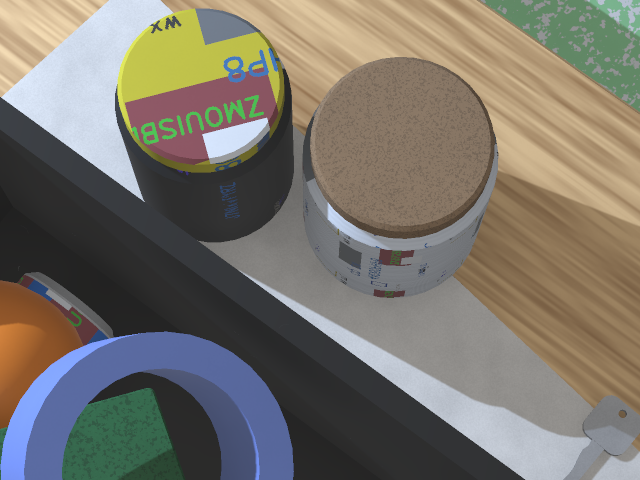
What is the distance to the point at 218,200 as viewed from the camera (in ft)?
2.456

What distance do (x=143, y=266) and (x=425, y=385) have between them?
166 millimetres

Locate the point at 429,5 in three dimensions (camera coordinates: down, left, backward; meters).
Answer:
(-0.121, -0.056, -0.856)

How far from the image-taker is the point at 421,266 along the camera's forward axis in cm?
75.5

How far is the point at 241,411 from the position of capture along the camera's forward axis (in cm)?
63.2

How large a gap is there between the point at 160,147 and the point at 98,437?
126 millimetres

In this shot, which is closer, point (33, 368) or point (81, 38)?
point (33, 368)

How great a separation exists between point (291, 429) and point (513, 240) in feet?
0.475

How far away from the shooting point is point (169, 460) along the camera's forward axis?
67.4 centimetres

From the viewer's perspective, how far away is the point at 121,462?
670mm

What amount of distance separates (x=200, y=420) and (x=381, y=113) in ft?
0.591

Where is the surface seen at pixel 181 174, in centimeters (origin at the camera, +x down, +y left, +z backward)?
(-2.8, 6.0, -72.2)

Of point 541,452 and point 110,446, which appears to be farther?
point 541,452

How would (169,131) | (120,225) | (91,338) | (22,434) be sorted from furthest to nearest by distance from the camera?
(91,338) > (169,131) > (120,225) > (22,434)

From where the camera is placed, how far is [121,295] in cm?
81.0

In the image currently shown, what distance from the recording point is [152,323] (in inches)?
31.76

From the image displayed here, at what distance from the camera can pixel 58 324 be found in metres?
0.694
